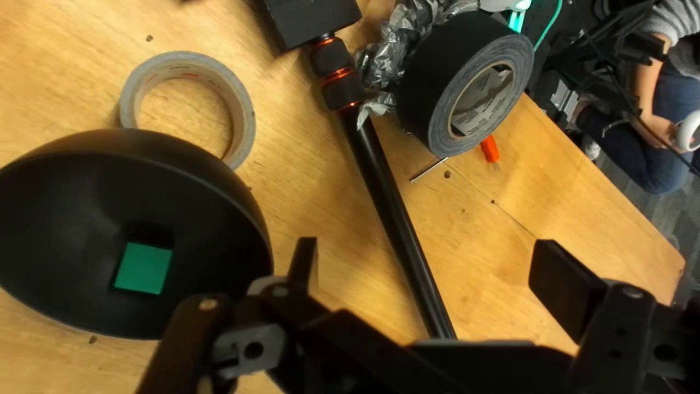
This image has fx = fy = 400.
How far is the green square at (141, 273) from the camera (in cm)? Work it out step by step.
Physical size ~ 3.4 cm
Edge pixels: (137, 291), (148, 245)
Apparent size = sqrt((148 - 137)**2 + (291 - 245)**2) = 47 px
Depth = focal length * physical size / apparent size = 400 * 3.4 / 47 = 28.9 cm
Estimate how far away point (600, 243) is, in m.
0.586
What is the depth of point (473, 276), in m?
0.483
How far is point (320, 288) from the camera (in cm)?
39.3
